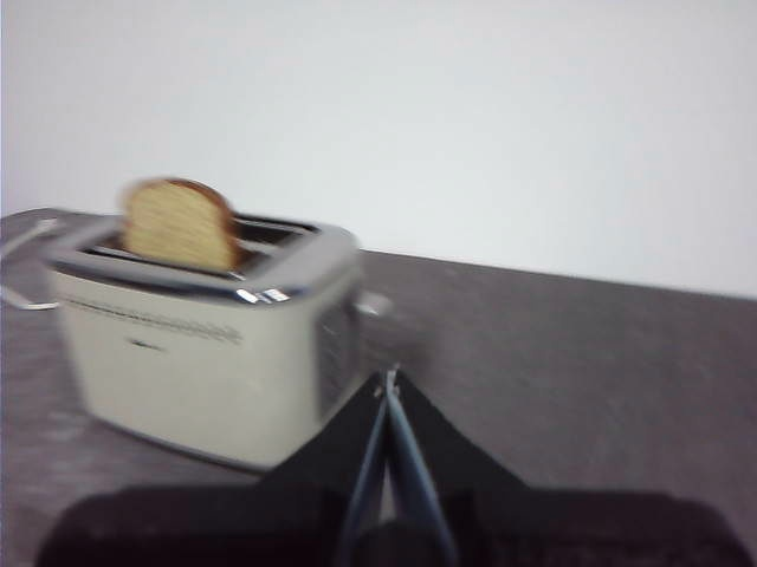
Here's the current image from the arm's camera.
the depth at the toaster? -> 0.392m.
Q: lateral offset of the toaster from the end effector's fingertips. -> Left: 0.136m.
